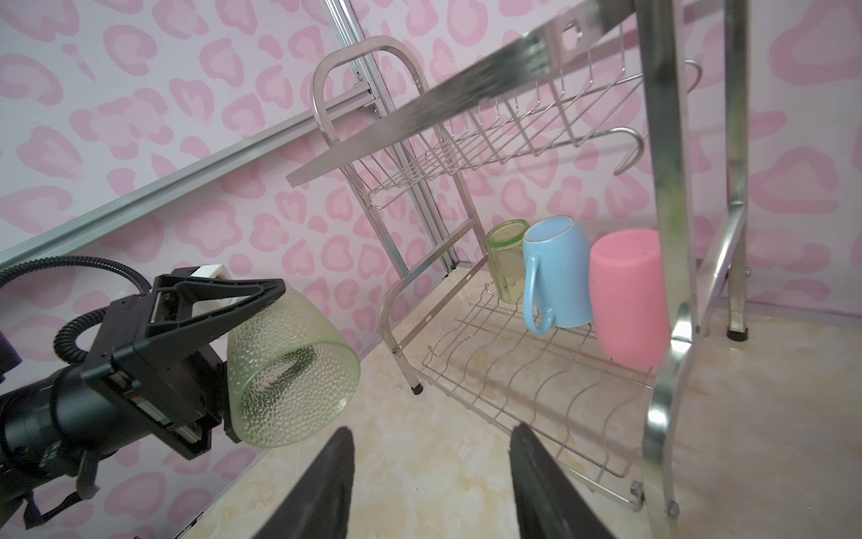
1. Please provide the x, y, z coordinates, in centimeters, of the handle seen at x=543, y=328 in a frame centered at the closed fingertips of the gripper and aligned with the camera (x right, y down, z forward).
(13.4, 1.2, 25.5)
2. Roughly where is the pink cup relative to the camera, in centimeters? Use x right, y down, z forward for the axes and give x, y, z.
(16.6, 0.2, 25.1)
